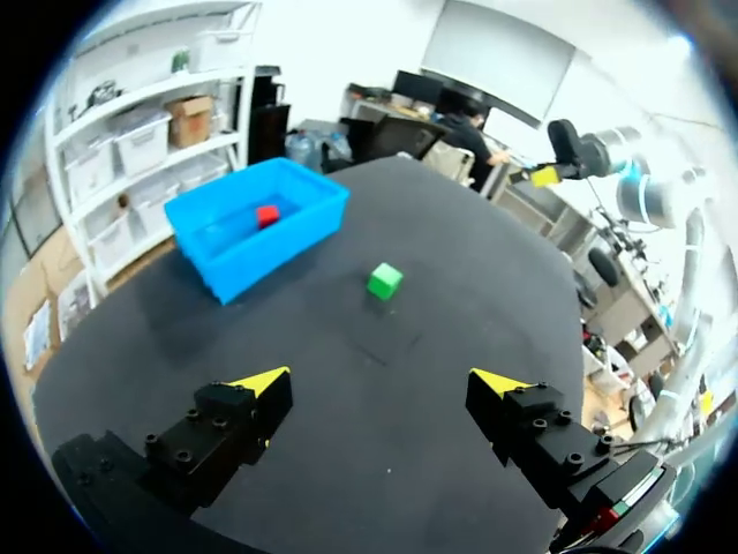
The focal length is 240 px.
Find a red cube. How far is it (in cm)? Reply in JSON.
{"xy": [268, 214], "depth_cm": 31.4}
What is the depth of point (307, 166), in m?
1.717
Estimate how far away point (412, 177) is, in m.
0.640
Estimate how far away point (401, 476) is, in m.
0.173
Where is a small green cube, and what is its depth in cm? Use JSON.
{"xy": [385, 279], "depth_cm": 29.7}
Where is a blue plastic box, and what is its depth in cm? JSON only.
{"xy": [219, 236], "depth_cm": 30.0}
